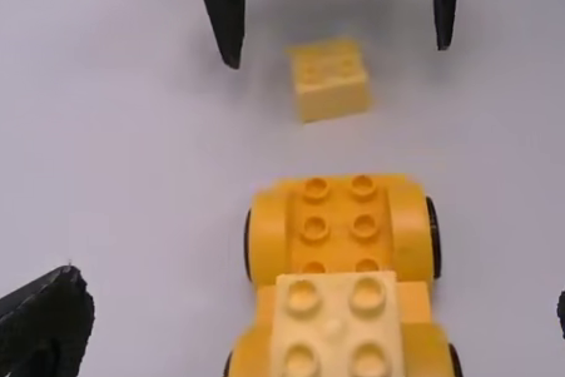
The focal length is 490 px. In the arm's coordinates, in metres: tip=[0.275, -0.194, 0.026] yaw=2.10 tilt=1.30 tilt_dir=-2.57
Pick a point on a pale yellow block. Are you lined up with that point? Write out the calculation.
Pale yellow block: pixel (336, 332)
Going straight down, the gripper lands at: (342, 356)
Gap right in the picture ~ -0.001 m
Gap up in the picture ~ 0.005 m
Picture right, in the arm's axes = (cos(yaw), sin(yaw)) = (cos(2.10), sin(2.10)) = (-0.505, 0.863)
Picture up, in the arm's axes = (-sin(yaw), cos(yaw)) = (-0.863, -0.505)
Move = gap right * picture right + gap up * picture up = -0.001 * (-0.505, 0.863) + 0.005 * (-0.863, -0.505) = (-0.004, -0.003) m
Goal = tip + move = (0.275, -0.194) + (-0.004, -0.003) = (0.271, -0.197) m
Length of the move = sqrt((-0.004)**2 + (-0.003)**2) = 0.005 m
Lined up (within 0.02 m)? 0.005 < 0.02, so yes
